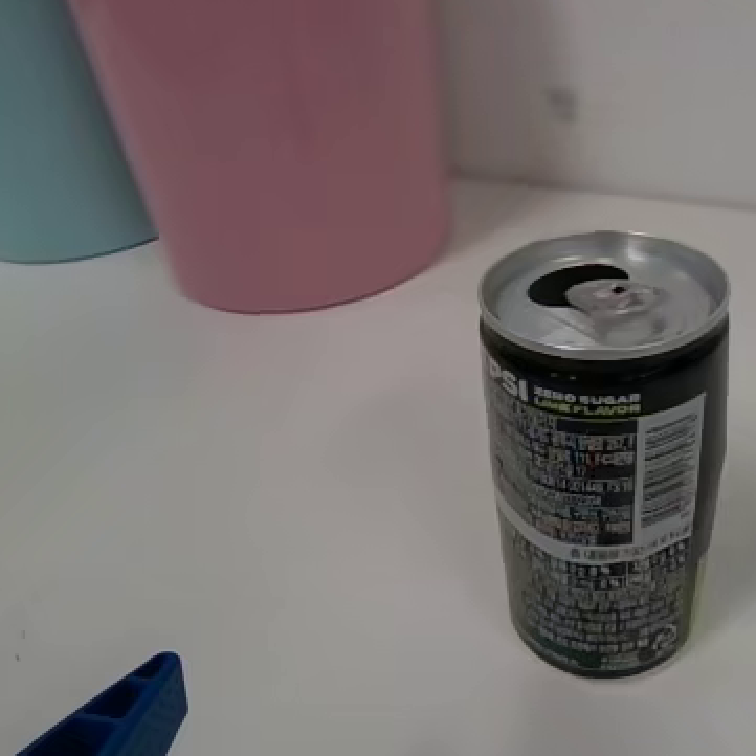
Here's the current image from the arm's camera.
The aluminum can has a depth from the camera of 168 mm.
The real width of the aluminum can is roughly 53 mm.
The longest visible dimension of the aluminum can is 112 mm.
